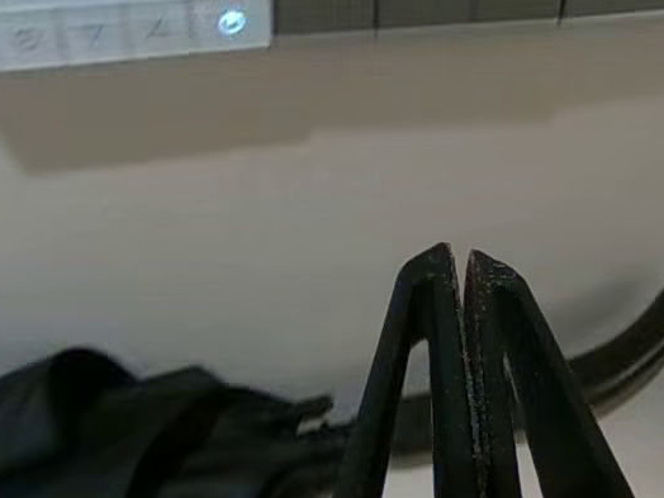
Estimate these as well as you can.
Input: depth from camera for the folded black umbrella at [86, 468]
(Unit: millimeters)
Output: 248 millimeters
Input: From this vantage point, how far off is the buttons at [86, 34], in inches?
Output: 8.5 inches
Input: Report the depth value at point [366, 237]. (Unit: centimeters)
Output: 30.8 centimeters
